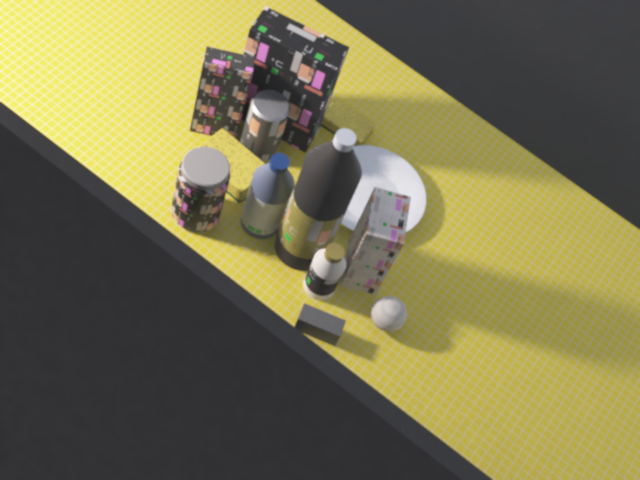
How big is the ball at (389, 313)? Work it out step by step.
Actual span: about 5.5 cm
Opposite edges: (389, 296), (389, 331)
Span in the image = 331 - 296 = 35 px
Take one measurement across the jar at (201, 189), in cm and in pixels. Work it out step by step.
Actual span: about 7.9 cm
Opposite edges: (176, 183), (225, 195)
Span in the image = sqrt((225 - 176)^2 + (195 - 183)^2) = 50 px
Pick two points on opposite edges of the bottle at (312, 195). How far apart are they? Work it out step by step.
Actual span: about 8.4 cm
Opposite edges: (294, 188), (346, 209)
Span in the image = sqrt((346 - 294)^2 + (209 - 188)^2) = 56 px
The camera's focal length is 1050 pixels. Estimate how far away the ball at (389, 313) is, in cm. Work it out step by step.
Distance from the camera = focal length * actual span / span in the image = 1050 * 5.5 / 35 = 165.0 cm
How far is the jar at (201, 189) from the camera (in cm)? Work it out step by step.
Distance from the camera = focal length * actual span / span in the image = 1050 * 7.9 / 50 = 165.9 cm
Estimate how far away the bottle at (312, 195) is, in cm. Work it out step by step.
Distance from the camera = focal length * actual span / span in the image = 1050 * 8.4 / 56 = 157.5 cm
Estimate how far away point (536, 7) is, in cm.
325.6
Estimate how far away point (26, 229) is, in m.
1.188
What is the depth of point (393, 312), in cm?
166.2
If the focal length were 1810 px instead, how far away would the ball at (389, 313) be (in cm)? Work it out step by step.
Distance from the camera = focal length * actual span / span in the image = 1810 * 5.5 / 35 = 284.4 cm
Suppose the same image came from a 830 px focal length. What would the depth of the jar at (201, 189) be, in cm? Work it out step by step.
Distance from the camera = focal length * actual span / span in the image = 830 * 7.9 / 50 = 131.1 cm
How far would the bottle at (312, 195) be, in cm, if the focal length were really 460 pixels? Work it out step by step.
Distance from the camera = focal length * actual span / span in the image = 460 * 8.4 / 56 = 69.0 cm
